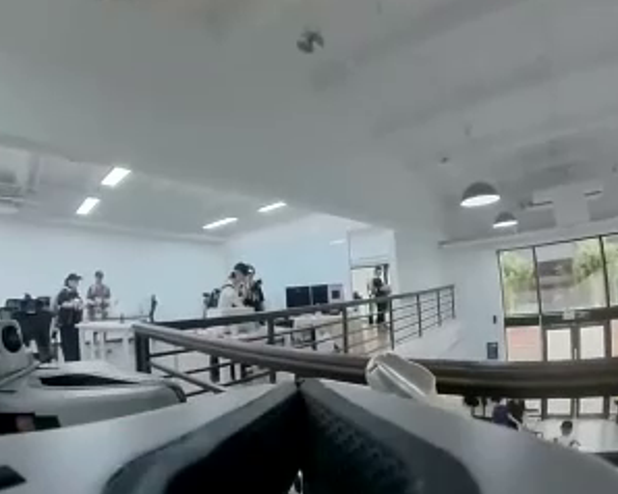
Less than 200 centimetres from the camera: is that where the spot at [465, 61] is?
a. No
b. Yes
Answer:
a.
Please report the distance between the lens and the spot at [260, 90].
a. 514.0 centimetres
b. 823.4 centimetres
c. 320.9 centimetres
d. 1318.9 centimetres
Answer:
c.
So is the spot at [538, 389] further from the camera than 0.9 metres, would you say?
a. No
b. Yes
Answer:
a.
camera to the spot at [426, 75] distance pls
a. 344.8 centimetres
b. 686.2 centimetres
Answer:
a.
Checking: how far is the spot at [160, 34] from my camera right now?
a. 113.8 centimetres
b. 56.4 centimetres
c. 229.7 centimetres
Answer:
c.
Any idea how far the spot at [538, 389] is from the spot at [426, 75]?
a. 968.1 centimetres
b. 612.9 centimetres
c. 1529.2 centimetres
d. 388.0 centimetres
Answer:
d.
